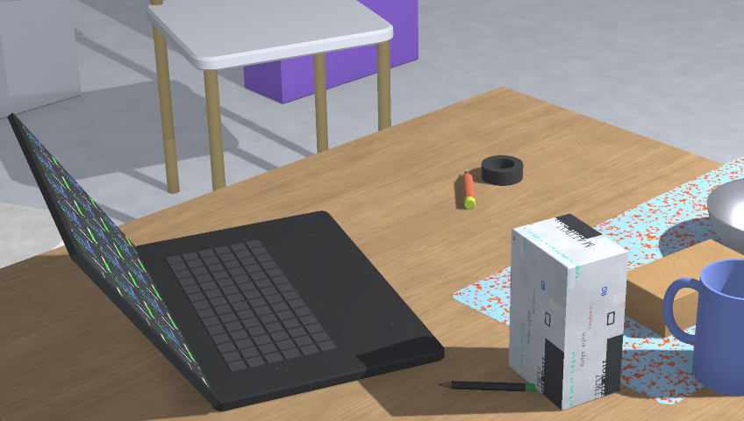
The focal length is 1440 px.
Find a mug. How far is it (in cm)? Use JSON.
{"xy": [714, 325], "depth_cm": 136.3}
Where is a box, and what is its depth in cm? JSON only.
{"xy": [567, 310], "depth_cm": 131.7}
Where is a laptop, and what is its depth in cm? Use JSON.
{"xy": [242, 296], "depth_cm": 155.1}
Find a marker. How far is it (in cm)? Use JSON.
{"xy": [468, 190], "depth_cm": 177.9}
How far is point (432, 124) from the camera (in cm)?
200.9
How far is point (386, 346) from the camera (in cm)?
145.5
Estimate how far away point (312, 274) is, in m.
1.59
